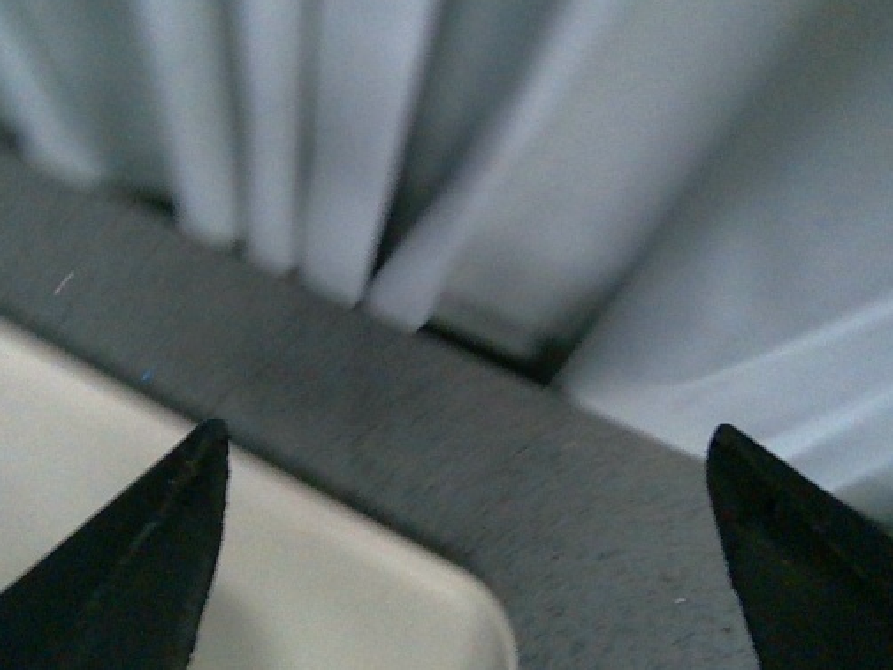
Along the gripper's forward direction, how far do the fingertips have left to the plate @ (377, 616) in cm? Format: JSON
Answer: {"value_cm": 9.3}
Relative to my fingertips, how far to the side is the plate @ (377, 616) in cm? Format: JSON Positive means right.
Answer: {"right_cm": -2.2}
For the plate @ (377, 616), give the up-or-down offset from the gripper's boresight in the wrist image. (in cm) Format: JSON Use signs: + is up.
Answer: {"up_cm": -17.3}
